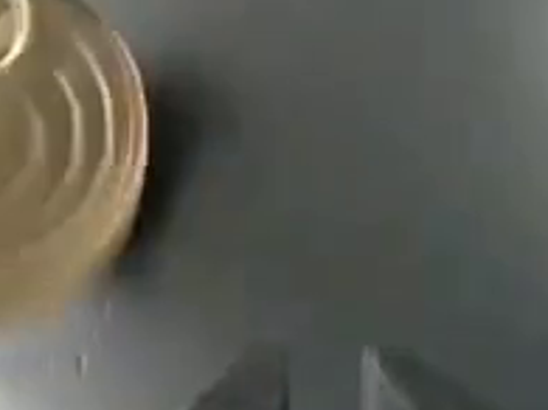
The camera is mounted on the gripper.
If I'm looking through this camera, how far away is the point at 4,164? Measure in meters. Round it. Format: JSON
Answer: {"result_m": 0.18}
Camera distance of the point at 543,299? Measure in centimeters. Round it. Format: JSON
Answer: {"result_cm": 19}
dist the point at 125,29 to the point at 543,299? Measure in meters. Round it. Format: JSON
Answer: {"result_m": 0.12}
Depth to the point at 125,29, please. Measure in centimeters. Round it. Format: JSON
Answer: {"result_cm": 24}
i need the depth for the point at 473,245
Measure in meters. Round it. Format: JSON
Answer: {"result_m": 0.19}
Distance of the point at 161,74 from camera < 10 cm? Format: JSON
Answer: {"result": false}
